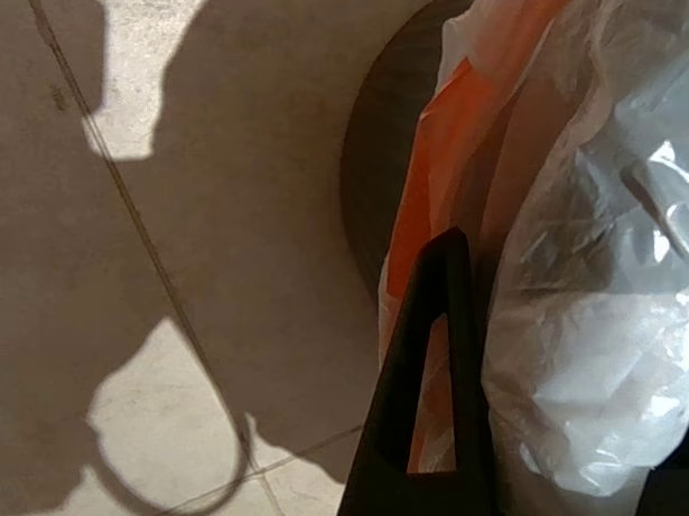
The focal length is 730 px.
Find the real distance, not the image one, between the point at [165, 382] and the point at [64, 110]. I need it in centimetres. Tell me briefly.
Between the point at [165, 382] and the point at [64, 110], the distance is 12.3 centimetres.
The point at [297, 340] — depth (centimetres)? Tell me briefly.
The point at [297, 340] sits 35.2 centimetres from the camera.
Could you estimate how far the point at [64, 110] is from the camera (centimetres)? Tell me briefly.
The point at [64, 110] sits 30.5 centimetres from the camera.
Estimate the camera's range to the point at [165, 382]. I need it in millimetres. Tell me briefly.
The point at [165, 382] is at a depth of 343 millimetres.
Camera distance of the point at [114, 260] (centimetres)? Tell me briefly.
The point at [114, 260] has a depth from the camera of 32.4 centimetres.
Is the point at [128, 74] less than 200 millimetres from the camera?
no
